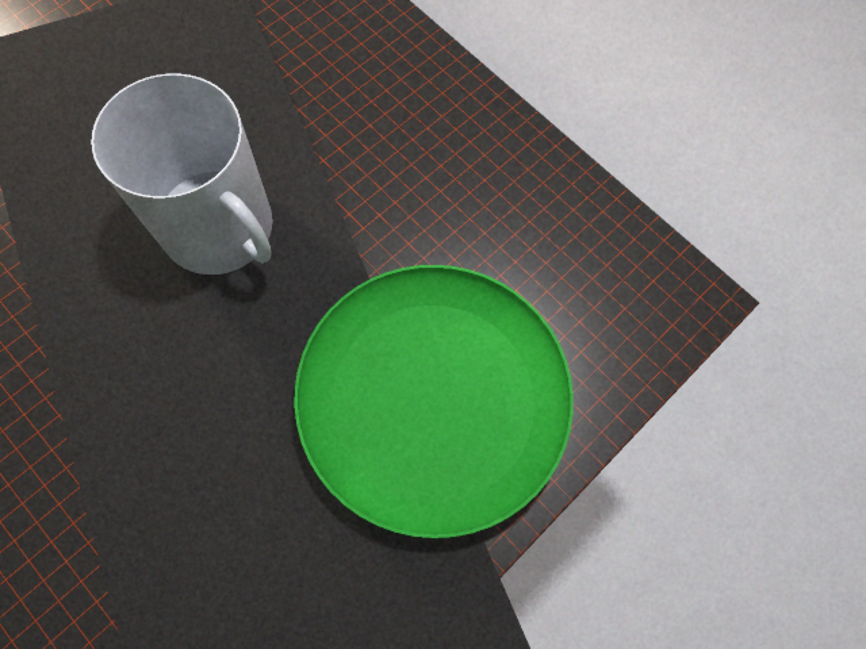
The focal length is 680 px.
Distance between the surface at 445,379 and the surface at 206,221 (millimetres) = 201
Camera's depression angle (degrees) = 70
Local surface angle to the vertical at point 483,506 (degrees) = 55
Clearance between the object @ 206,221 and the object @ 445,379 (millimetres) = 56
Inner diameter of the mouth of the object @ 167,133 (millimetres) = 90
